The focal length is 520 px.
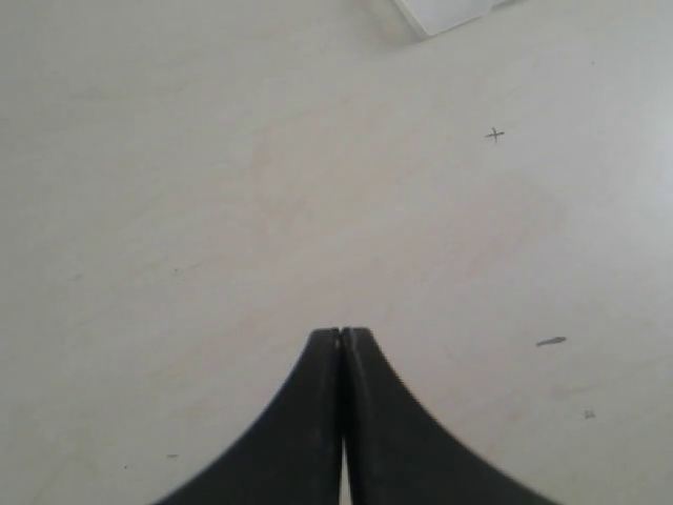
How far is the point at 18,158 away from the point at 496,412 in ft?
0.79

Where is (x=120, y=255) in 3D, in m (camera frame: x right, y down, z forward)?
(-0.094, 0.012, 0.229)

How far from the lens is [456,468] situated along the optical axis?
65mm

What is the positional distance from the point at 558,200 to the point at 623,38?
0.403 feet

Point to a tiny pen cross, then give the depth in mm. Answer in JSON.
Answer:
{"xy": [494, 133], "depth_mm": 274}

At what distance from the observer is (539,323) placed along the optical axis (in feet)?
0.77

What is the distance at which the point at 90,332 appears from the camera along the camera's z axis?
21.5 cm

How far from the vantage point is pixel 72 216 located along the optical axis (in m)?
0.23

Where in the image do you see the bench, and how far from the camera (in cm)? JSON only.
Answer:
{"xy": [211, 210], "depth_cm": 24.1}

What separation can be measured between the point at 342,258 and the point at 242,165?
67mm

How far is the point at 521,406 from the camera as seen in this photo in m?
0.22

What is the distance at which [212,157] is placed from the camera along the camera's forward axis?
25.2cm

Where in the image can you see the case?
(442, 14)

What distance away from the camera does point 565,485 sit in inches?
8.29

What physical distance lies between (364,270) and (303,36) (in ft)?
0.45

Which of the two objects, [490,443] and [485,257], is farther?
[485,257]

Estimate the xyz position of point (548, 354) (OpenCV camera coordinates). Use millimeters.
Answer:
(94, 55, 231)

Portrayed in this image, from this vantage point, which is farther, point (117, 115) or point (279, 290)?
point (117, 115)

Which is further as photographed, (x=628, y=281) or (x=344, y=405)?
(x=628, y=281)

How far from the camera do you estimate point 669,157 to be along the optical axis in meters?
0.28
